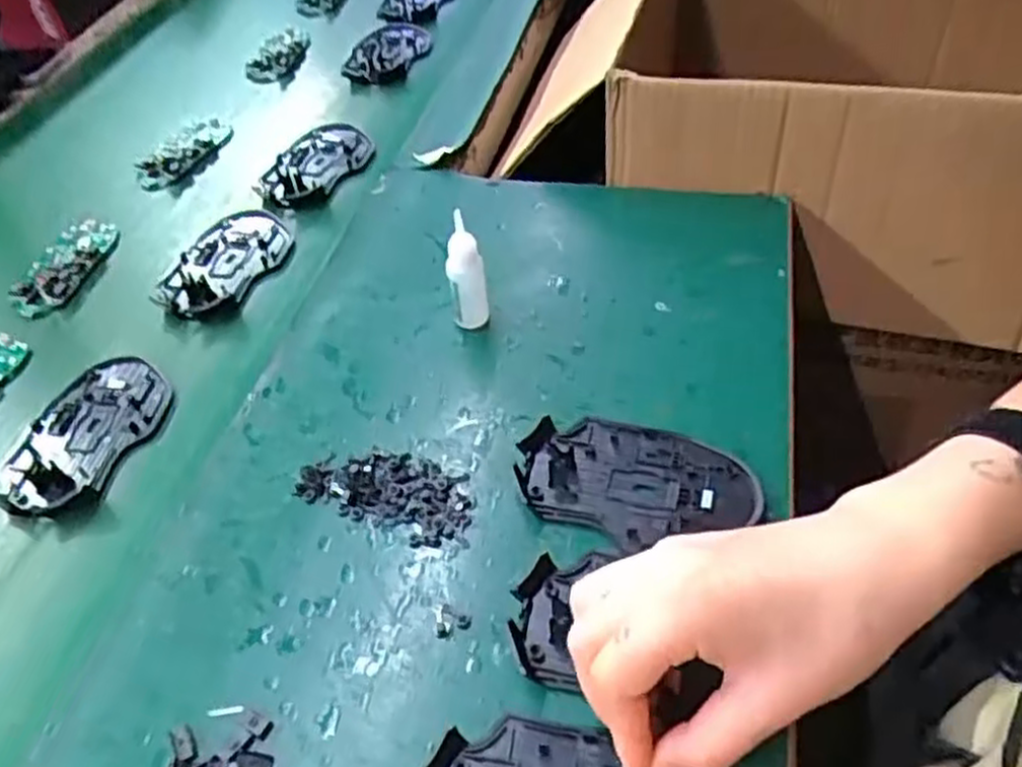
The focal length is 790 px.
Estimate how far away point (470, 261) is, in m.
0.448
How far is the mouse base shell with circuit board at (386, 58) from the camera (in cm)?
75.3
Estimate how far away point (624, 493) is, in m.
0.387
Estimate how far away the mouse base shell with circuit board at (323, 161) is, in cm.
62.5
